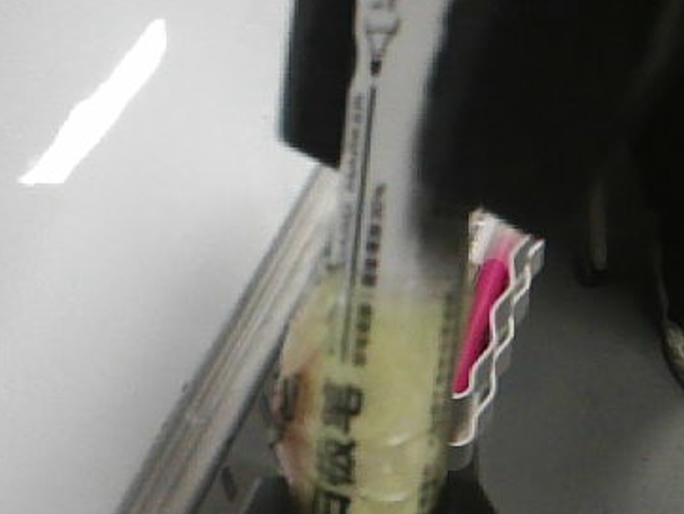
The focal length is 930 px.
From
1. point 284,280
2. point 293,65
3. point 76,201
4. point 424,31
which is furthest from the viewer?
point 284,280

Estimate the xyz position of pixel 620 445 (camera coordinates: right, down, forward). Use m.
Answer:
(0.370, 0.250, 1.226)

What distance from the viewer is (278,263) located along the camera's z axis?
0.295m

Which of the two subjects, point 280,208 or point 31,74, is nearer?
point 31,74

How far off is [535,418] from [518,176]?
3.954 feet

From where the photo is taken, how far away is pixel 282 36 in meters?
0.319

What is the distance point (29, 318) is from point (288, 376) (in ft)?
0.509

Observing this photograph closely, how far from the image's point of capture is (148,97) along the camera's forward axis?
279mm

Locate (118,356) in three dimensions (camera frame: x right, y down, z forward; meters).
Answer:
(-0.060, 0.027, 0.253)

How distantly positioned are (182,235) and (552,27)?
0.189m

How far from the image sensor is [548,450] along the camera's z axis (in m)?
1.225

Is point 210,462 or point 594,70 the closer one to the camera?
point 594,70

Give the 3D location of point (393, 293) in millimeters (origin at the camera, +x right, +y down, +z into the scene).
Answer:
(5, 4, 96)

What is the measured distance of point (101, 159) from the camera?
0.866 ft

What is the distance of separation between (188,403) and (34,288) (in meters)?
0.053

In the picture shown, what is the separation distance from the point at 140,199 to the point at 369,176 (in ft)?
0.601

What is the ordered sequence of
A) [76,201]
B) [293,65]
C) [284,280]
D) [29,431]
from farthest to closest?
[284,280]
[76,201]
[29,431]
[293,65]

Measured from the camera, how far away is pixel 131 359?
25.5 centimetres

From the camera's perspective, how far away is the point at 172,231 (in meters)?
0.273

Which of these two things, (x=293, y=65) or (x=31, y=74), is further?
(x=31, y=74)

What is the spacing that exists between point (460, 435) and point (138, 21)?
0.900 ft

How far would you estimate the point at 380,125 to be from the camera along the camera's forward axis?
0.095 m

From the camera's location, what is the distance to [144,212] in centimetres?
26.9
